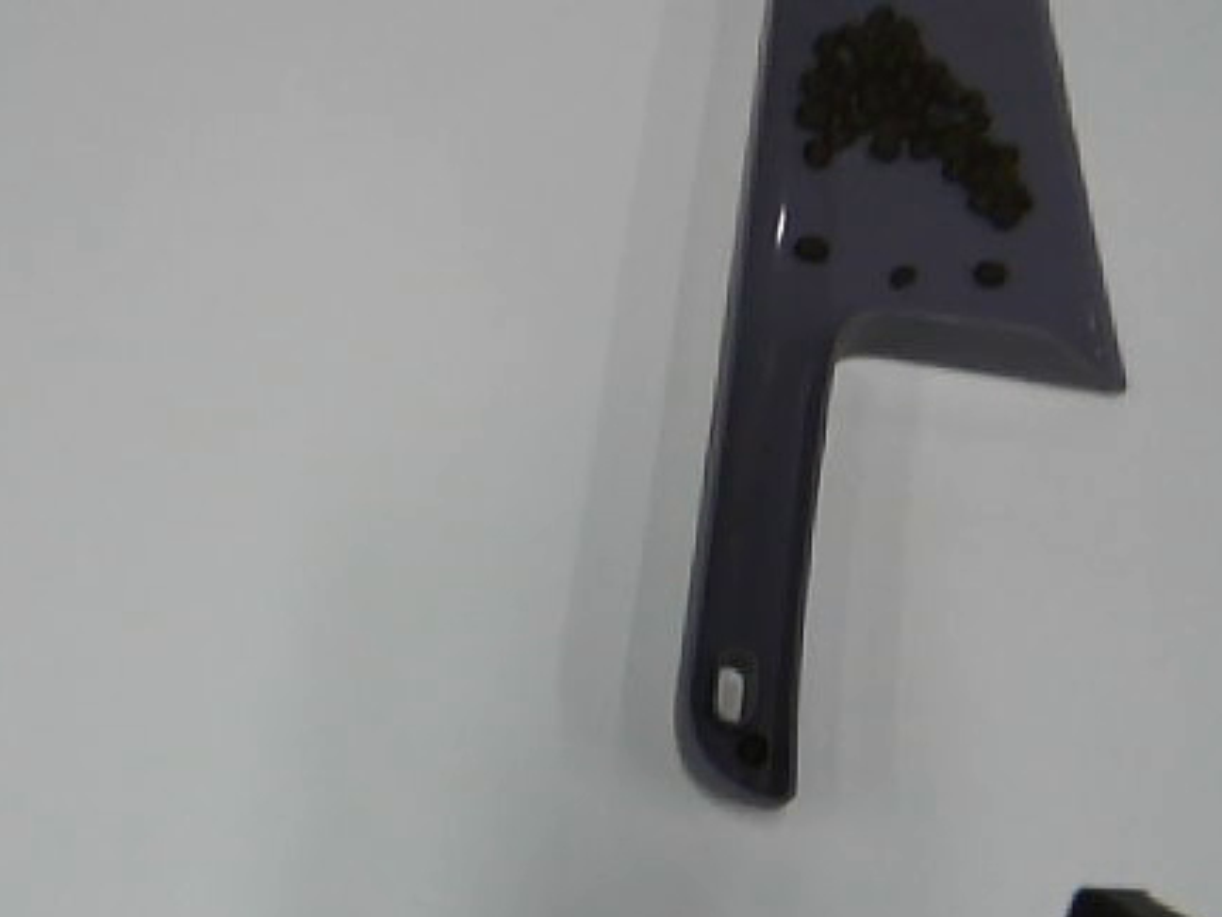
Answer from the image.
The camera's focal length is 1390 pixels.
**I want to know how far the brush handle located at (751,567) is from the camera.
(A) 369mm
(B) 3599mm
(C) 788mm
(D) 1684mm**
A

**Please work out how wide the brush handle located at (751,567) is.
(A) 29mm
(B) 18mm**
A

